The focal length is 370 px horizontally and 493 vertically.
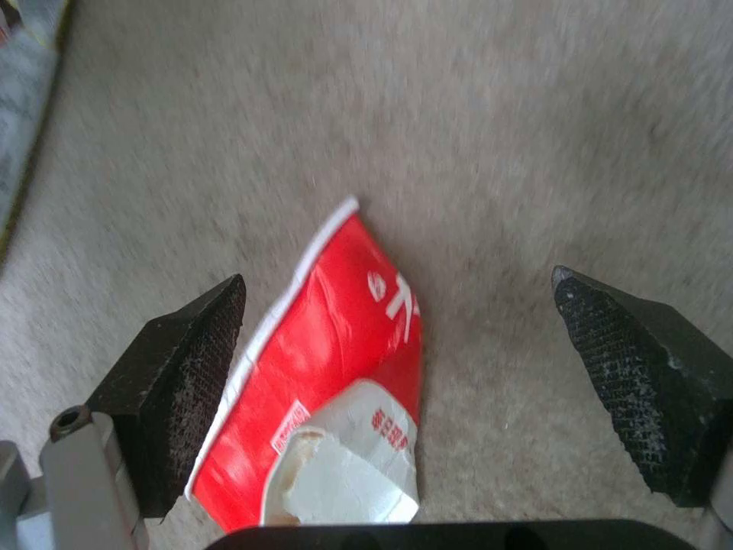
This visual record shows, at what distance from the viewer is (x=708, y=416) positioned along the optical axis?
0.07 m

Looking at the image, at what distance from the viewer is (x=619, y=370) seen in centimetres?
9.3

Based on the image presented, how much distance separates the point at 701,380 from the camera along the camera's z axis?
0.07 m

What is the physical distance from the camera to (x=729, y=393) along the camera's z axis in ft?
0.22

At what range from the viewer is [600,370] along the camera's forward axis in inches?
3.93

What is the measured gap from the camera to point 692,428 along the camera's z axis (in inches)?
2.81

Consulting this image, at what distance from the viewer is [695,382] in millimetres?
71
